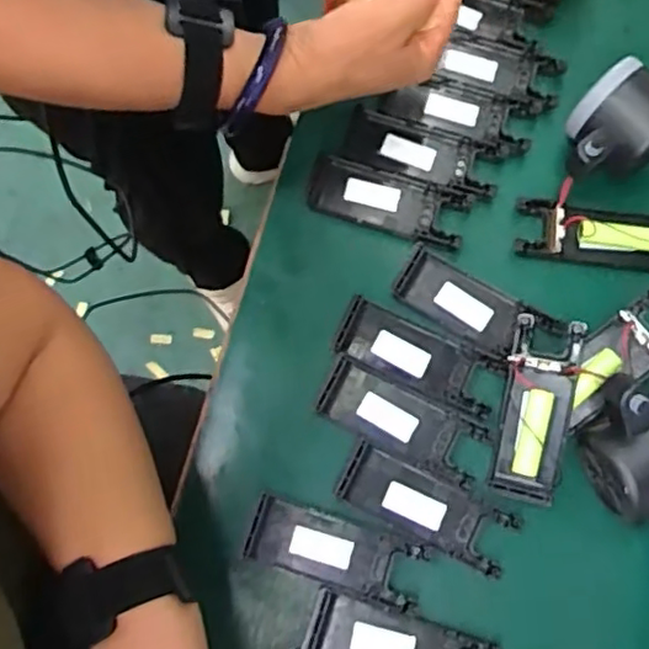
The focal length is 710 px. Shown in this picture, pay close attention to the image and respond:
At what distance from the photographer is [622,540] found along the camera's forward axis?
1.309 feet

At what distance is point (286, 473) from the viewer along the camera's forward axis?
409 millimetres

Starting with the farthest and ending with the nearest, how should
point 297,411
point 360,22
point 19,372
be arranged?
point 297,411
point 360,22
point 19,372

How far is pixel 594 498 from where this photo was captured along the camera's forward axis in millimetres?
407

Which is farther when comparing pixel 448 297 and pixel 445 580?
pixel 448 297

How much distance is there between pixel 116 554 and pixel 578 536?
25.6cm

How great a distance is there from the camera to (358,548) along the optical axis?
0.403m

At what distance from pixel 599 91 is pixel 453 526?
27.6 cm

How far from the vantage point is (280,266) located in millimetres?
447

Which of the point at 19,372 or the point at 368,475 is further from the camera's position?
the point at 368,475

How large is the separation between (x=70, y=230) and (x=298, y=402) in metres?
1.037

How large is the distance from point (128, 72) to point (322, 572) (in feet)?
0.949

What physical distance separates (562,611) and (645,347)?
15.8 centimetres

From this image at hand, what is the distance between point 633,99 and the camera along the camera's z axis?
42.3 centimetres

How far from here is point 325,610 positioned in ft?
1.290

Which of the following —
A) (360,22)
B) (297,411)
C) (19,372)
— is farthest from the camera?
(297,411)

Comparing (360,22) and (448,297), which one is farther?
(448,297)

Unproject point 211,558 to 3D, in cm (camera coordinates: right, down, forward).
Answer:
(-6.3, 13.1, 39.2)

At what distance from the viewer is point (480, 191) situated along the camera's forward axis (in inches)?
17.84

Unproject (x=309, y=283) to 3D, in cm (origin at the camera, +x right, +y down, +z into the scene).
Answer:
(-0.9, -2.5, 44.2)

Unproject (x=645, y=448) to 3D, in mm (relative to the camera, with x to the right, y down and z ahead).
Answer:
(169, 65, 366)

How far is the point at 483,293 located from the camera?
1.453 ft

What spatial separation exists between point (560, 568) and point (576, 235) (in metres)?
0.204
